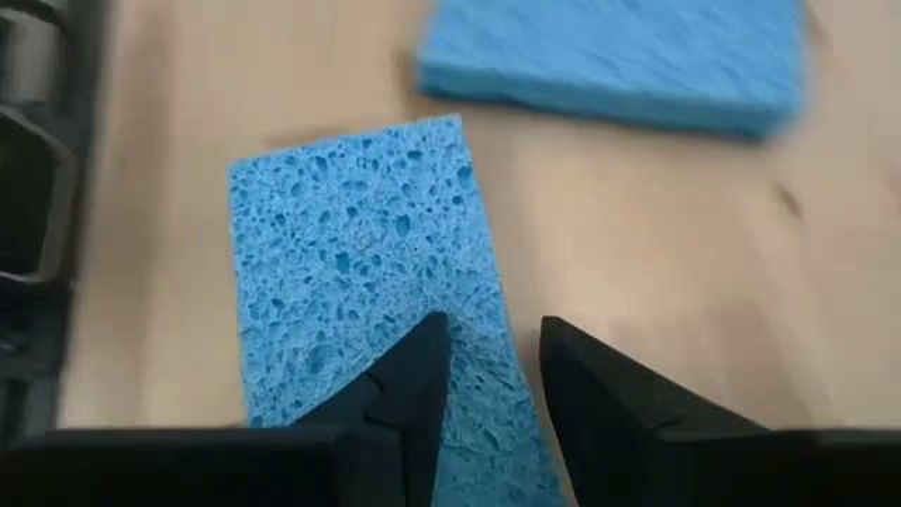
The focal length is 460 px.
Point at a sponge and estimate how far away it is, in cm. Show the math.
Location: (670, 64)
Endpoints: (417, 68), (800, 68)
Size in pixels = 800 - 417 = 383 px
Actual size ~ 11.9 cm
Depth = focal length * actual size / size in pixels = 460 * 11.9 / 383 = 14.3 cm
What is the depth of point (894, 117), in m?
0.148
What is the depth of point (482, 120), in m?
0.165
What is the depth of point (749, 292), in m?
0.131
